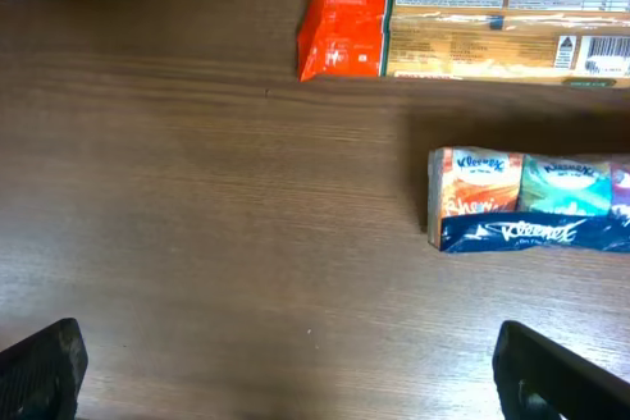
Which gripper side, right or left, should face away from the orange biscuit packet at (487, 17) for a sideways push, as the camera sees it?
Answer:
left
Which direction, left or right, in the camera's frame, would you tell someone to slide the tissue multipack at (562, 202) so it sits level with the gripper side to side?
Answer:
left
